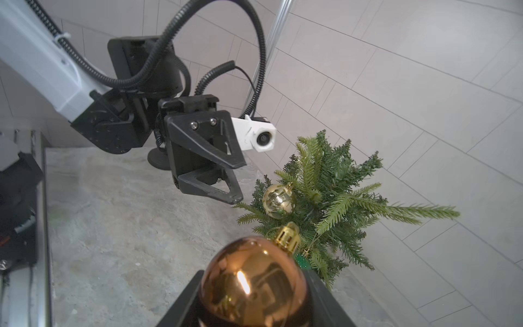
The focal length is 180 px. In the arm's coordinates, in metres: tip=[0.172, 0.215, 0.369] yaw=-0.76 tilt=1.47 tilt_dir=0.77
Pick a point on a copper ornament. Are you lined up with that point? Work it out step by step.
Copper ornament: pixel (252, 283)
Going straight down, the gripper lands at: (254, 278)
Gap right in the image ≈ -0.010 m
Gap up in the image ≈ -0.015 m
Image right, in the arm's axes = (cos(yaw), sin(yaw)) = (cos(-0.76), sin(-0.76)) = (0.725, -0.689)
Image up, in the arm's axes = (-sin(yaw), cos(yaw)) = (0.689, 0.725)
Move = gap right * image right + gap up * image up = -0.010 * (0.725, -0.689) + (-0.015) * (0.689, 0.725) = (-0.018, -0.004) m
Target = tip + move = (0.172, 0.215) + (-0.018, -0.004) = (0.154, 0.211) m
Distance to move = sqrt((-0.018)^2 + (-0.004)^2) = 0.018 m
Lined up (within 0.02 m)? 0.018 < 0.02, so yes
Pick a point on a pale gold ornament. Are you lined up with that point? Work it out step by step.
Pale gold ornament: pixel (279, 201)
Going straight down, the gripper lands at: (254, 278)
Gap right in the image ≈ 0.074 m
Gap up in the image ≈ 0.173 m
Image right, in the arm's axes = (cos(yaw), sin(yaw)) = (cos(-0.76), sin(-0.76)) = (0.725, -0.689)
Image up, in the arm's axes = (-sin(yaw), cos(yaw)) = (0.689, 0.725)
Move = gap right * image right + gap up * image up = 0.074 * (0.725, -0.689) + 0.173 * (0.689, 0.725) = (0.173, 0.074) m
Target = tip + move = (0.172, 0.215) + (0.173, 0.074) = (0.345, 0.289) m
Distance to move = sqrt(0.173^2 + 0.074^2) = 0.188 m
Lined up (within 0.02 m)? 0.188 >= 0.02, so no
